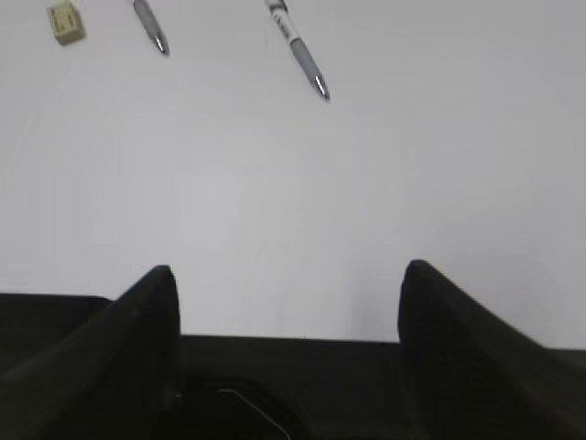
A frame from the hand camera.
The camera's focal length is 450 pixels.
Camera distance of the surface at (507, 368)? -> 72 millimetres.
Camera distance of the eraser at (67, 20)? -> 380 millimetres.
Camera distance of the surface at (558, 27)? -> 363 millimetres.
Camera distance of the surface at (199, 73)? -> 370 millimetres.
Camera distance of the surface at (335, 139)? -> 346 millimetres.
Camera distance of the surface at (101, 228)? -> 336 millimetres.
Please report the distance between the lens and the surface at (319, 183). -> 337 millimetres.
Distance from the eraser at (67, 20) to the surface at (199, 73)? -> 122 millimetres.
